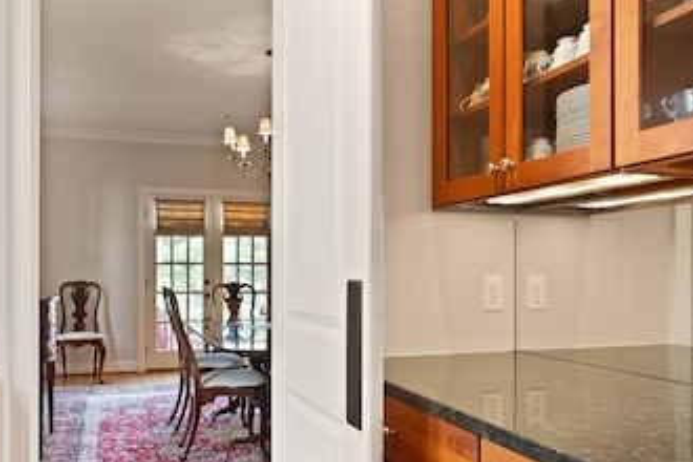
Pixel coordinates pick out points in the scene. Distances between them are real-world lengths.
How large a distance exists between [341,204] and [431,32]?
799 millimetres

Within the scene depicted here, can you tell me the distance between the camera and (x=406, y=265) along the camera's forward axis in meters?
1.78

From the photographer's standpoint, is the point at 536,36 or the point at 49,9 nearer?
the point at 536,36

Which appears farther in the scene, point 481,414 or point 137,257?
point 137,257

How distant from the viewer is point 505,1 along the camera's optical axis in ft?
5.16

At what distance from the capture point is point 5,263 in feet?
4.90

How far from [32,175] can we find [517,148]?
4.05 ft

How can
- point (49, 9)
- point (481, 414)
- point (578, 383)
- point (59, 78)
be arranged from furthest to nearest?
1. point (59, 78)
2. point (49, 9)
3. point (578, 383)
4. point (481, 414)

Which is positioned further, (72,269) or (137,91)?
(72,269)

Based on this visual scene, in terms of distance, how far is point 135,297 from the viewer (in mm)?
6392

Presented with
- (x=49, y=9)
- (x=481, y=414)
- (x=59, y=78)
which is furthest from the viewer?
(x=59, y=78)

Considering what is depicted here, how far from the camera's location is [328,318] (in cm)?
139

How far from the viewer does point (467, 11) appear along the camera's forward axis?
176 cm

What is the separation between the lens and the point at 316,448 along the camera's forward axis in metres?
1.47

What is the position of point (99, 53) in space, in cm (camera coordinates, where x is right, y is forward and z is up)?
(-171, 415, 121)

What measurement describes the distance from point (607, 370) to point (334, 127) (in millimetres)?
907

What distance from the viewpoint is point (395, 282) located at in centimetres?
176

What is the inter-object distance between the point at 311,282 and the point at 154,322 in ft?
17.8

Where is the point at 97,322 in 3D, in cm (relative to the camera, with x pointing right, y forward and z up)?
(-267, 622, -99)

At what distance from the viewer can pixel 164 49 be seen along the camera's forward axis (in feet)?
13.4

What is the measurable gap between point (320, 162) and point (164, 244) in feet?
18.0

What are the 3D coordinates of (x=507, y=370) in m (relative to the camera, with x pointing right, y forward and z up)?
(0.41, 1.55, -0.36)

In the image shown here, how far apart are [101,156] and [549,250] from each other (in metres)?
5.55
